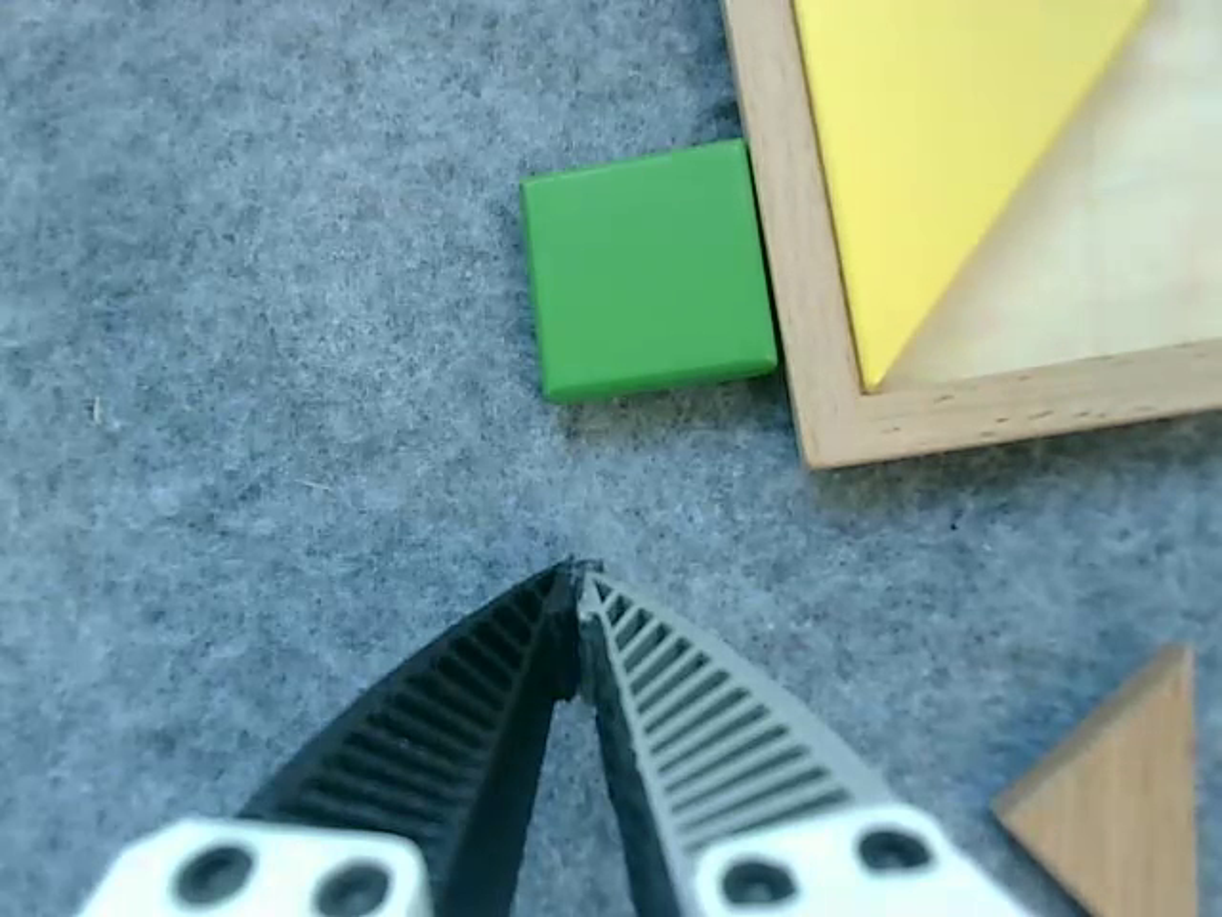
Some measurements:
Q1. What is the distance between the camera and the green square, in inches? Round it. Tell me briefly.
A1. The depth of the green square is 5 inches.

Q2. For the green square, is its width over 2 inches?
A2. Nope

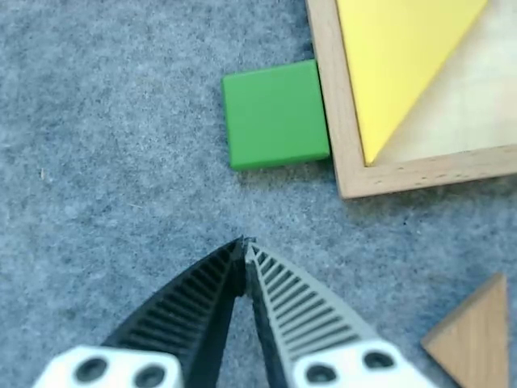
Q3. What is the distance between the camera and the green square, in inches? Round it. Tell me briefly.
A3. The depth of the green square is 5 inches.

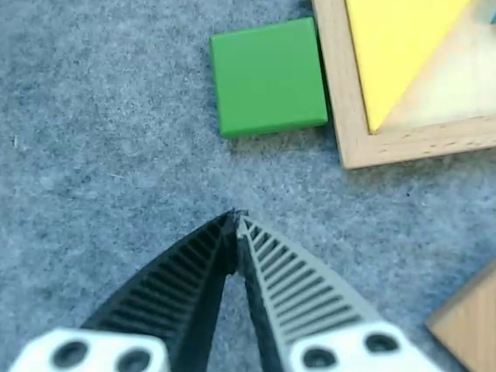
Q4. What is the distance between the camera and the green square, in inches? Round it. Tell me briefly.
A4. The depth of the green square is 5 inches.

